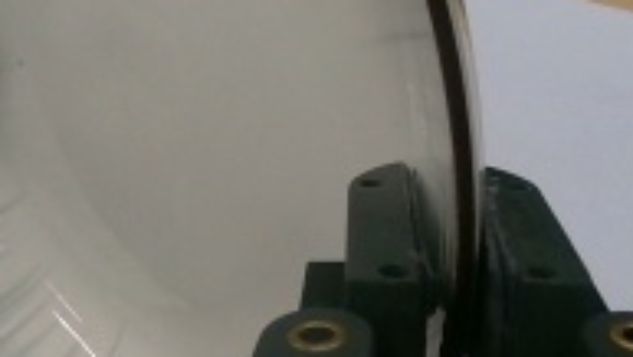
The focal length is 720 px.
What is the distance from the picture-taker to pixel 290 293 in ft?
0.463

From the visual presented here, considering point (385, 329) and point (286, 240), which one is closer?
point (385, 329)

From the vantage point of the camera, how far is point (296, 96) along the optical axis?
121 mm

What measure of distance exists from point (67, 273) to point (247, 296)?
0.057 metres

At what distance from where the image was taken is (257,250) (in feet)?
0.479

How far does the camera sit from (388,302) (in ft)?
0.244

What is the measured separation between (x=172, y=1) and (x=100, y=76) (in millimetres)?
36

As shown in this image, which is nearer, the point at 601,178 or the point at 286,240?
the point at 286,240

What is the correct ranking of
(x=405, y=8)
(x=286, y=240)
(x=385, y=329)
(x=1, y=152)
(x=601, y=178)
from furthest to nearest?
(x=601, y=178), (x=1, y=152), (x=286, y=240), (x=405, y=8), (x=385, y=329)

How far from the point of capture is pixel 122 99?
0.164 m

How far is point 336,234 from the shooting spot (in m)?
0.124

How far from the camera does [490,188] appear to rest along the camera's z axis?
0.097 metres

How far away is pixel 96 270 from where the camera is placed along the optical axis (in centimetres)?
18.1

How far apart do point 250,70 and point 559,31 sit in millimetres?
339

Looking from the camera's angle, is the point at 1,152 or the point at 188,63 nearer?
the point at 188,63

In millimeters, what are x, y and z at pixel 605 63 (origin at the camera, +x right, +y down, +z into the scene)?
(160, -64, 385)

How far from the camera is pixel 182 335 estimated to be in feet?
0.553

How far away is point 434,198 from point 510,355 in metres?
0.027

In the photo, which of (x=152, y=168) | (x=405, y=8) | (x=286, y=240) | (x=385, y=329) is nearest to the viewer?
(x=385, y=329)

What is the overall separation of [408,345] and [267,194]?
0.221 feet

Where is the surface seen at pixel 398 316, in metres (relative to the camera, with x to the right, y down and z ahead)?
(0.009, 0.015, 0.074)

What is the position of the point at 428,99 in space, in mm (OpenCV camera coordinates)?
(15, -11, 98)

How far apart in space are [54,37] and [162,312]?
6.8 centimetres
